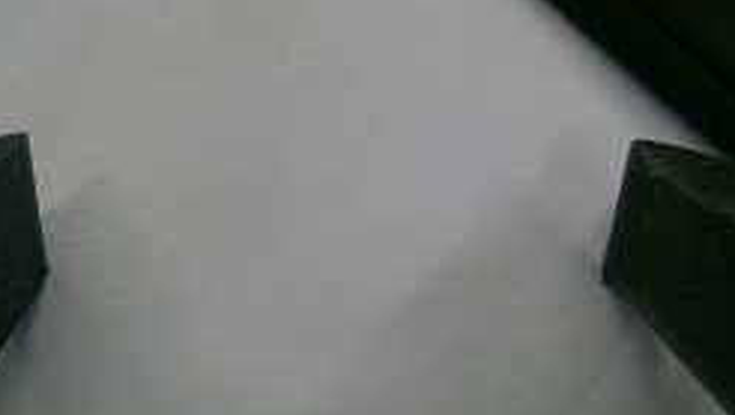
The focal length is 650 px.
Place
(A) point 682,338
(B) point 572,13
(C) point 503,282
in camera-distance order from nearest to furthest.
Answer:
(A) point 682,338 → (C) point 503,282 → (B) point 572,13

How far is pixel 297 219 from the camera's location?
104 mm

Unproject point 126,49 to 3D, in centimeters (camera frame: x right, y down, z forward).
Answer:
(-4.4, -2.9, 11.2)

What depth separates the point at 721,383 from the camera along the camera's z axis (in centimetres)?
7.9

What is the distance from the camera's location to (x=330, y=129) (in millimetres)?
112

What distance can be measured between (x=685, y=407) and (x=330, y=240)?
0.057 meters

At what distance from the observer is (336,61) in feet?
0.385

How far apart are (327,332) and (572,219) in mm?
45

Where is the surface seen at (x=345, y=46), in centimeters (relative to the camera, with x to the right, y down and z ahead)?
(-0.4, -3.0, 11.9)

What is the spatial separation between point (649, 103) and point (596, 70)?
0.011 meters

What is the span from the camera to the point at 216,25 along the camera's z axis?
4.60 inches

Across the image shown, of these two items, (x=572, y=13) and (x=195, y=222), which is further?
(x=572, y=13)

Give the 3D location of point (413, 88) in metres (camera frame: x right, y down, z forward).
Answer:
(0.008, -0.021, 0.117)

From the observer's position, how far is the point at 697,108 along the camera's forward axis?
0.124 metres

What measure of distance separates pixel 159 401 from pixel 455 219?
2.12 inches

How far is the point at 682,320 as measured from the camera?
0.277 feet

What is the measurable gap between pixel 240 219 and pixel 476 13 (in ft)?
0.201

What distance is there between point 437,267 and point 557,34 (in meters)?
0.054

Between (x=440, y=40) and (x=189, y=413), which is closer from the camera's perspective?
(x=189, y=413)

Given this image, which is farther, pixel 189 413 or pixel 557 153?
pixel 557 153

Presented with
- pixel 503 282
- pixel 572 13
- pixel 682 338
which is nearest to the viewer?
pixel 682 338

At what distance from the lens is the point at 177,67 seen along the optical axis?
0.112 meters

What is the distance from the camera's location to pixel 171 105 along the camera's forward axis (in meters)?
0.109
